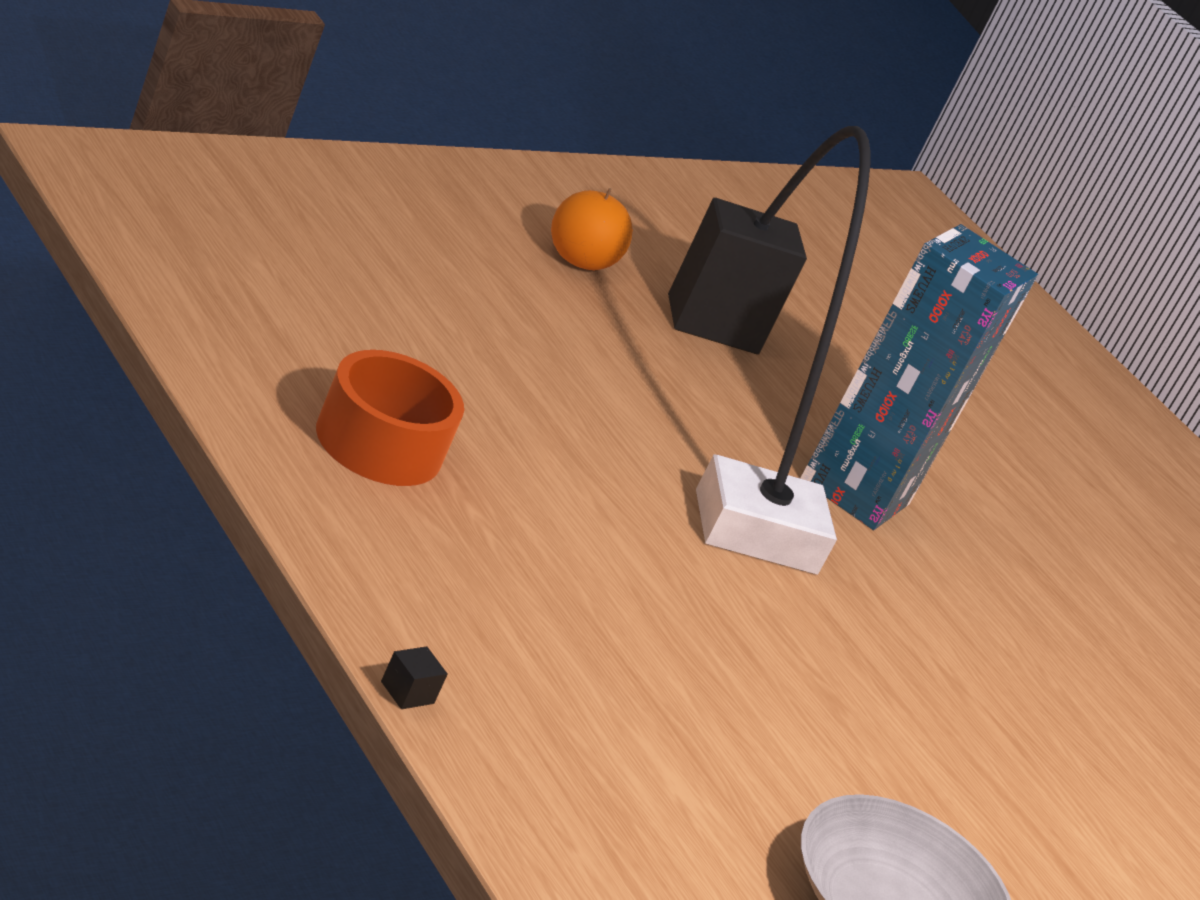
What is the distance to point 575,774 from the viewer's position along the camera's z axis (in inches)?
57.82

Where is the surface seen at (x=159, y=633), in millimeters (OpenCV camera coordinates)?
(-510, 213, 2786)

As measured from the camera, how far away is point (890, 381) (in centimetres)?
179.3

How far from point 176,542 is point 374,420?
137.5 cm

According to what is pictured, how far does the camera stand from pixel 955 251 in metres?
1.753

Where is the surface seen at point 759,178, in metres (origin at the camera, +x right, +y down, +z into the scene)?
(0.152, -0.258, 2.288)

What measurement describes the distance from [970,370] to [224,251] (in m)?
0.565

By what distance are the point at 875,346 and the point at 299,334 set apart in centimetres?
42.6

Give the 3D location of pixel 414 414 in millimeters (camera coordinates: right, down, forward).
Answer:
(-131, -25, 1703)

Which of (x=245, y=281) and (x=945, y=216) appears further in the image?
(x=945, y=216)

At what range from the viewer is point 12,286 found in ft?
10.653

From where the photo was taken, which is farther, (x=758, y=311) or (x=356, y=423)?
(x=758, y=311)

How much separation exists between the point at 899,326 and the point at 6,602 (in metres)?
1.334

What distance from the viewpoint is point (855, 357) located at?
6.767 ft

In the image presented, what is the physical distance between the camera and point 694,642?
5.346 feet

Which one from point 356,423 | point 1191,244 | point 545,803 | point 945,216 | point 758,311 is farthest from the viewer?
point 945,216

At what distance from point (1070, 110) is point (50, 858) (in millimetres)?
1258

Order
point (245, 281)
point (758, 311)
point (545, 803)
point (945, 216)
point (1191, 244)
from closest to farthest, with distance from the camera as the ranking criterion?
point (545, 803)
point (245, 281)
point (758, 311)
point (1191, 244)
point (945, 216)

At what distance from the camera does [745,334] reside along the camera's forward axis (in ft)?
6.510

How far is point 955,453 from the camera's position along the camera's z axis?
1.991 metres

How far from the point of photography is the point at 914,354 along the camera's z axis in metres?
1.776

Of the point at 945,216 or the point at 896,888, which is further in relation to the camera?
the point at 945,216

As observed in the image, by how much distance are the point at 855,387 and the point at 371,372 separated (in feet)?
1.228
